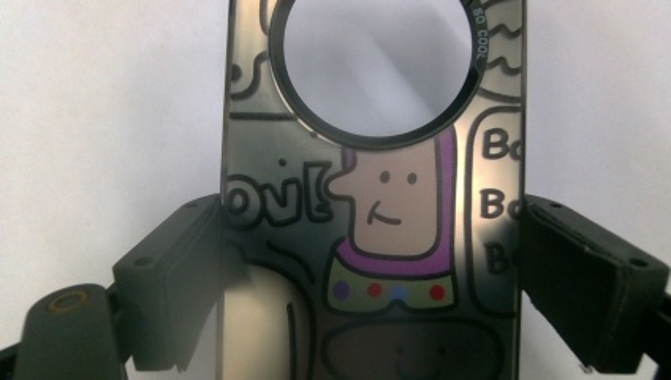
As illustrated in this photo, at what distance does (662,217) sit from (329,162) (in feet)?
0.401

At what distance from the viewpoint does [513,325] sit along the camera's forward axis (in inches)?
3.01

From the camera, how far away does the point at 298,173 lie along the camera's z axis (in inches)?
3.07

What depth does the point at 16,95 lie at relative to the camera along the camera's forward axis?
131 mm

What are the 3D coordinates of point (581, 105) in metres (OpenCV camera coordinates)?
(0.089, -0.031, 0.124)

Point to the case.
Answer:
(372,197)

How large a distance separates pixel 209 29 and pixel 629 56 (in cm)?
15.6

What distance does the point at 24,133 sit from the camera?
0.425 feet

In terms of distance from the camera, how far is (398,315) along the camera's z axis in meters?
0.076

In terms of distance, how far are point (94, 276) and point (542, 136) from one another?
169 millimetres

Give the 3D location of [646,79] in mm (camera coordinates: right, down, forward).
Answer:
(113, -40, 124)

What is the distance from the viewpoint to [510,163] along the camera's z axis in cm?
7.8

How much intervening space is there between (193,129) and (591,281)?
0.411 ft

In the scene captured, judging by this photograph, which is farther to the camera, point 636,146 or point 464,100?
point 636,146

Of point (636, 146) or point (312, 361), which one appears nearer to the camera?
point (312, 361)

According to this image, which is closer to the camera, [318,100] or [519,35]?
[519,35]

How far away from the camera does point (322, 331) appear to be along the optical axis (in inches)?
3.03

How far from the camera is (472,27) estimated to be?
3.12 inches
